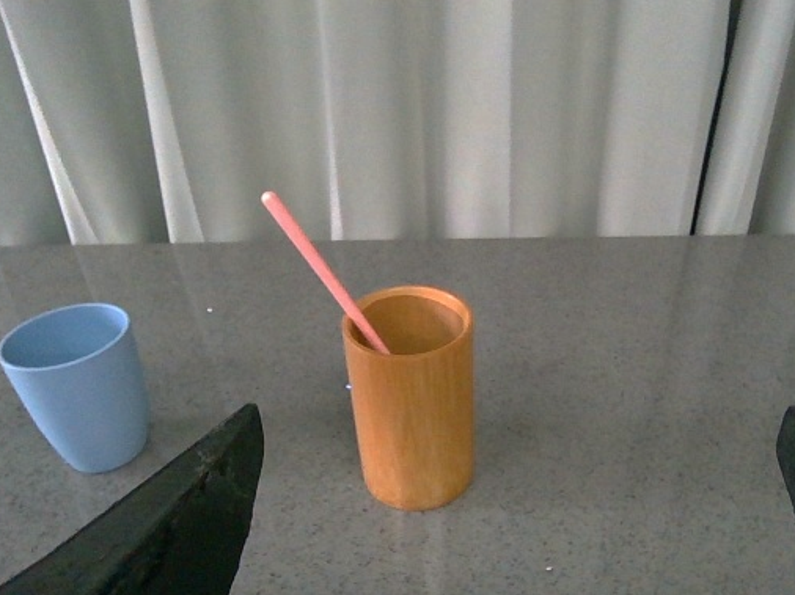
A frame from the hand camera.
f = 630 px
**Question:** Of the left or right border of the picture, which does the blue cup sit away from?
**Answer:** right

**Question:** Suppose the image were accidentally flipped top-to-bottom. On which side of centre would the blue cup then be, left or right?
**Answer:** left

